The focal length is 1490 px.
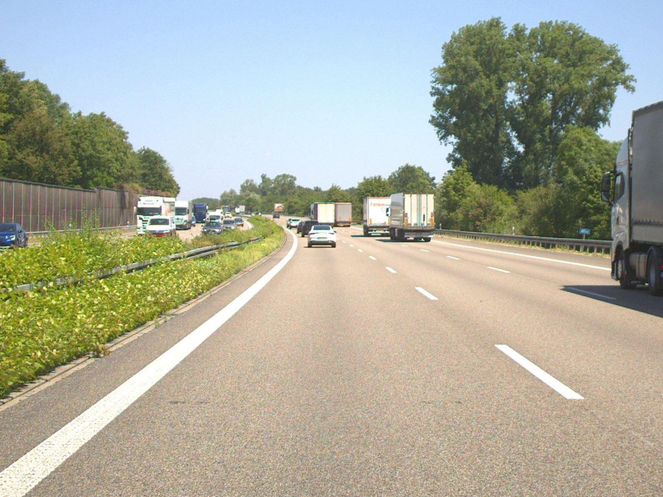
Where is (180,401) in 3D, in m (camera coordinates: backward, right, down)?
(-12.98, -1.31, 1.32)

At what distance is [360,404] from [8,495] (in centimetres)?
475

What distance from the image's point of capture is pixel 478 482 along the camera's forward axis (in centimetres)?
894

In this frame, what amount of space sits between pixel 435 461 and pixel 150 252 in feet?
76.3

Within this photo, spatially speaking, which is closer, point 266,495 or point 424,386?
point 266,495

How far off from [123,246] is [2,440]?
18.2m

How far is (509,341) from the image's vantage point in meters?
19.7

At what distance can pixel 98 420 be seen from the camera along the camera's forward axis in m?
11.7

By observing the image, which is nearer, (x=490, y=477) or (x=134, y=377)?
(x=490, y=477)

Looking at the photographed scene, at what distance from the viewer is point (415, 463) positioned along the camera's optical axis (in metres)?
9.60

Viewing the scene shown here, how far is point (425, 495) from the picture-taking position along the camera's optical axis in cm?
843

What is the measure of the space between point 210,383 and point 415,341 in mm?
5644

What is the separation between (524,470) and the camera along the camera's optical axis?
30.5 feet

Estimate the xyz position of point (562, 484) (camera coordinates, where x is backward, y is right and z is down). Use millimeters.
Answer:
(-8829, 1370, 1389)

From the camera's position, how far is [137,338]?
817 inches

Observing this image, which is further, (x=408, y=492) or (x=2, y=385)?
(x=2, y=385)

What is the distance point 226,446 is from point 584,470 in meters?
2.53

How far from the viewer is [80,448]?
10193 mm

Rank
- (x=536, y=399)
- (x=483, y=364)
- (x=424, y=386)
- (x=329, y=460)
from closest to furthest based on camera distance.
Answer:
(x=329, y=460) < (x=536, y=399) < (x=424, y=386) < (x=483, y=364)

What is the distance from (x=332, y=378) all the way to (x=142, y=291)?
998 centimetres

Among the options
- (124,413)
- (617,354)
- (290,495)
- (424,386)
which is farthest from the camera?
(617,354)

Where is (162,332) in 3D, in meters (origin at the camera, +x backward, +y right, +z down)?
(-21.15, -2.38, 1.18)

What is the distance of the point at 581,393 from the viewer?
13630 mm
